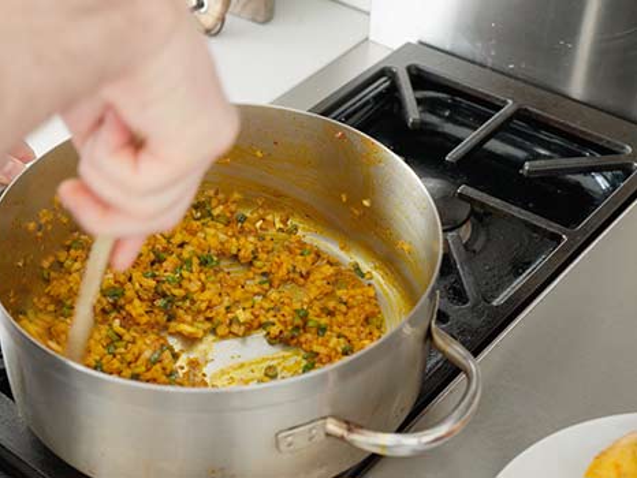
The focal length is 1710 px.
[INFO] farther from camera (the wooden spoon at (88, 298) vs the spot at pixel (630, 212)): spot at pixel (630, 212)
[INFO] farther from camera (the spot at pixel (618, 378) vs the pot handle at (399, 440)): spot at pixel (618, 378)
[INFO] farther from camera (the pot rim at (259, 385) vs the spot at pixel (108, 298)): spot at pixel (108, 298)
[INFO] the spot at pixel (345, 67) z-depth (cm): 155.7
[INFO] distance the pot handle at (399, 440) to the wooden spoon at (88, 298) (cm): 21.7
